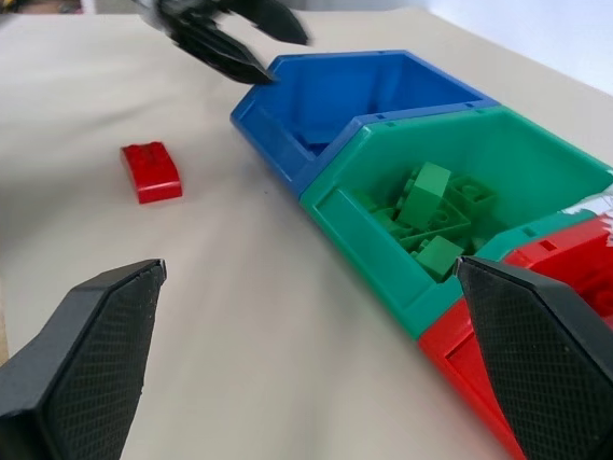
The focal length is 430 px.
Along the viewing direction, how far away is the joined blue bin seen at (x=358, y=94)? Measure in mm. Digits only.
395

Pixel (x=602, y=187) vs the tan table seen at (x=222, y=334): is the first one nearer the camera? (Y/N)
N.

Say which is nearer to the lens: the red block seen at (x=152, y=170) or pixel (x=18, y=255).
pixel (x=18, y=255)

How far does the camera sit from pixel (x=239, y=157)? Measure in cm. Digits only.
36.3

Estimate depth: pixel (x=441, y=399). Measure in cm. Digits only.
21.4

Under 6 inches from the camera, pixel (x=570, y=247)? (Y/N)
N.

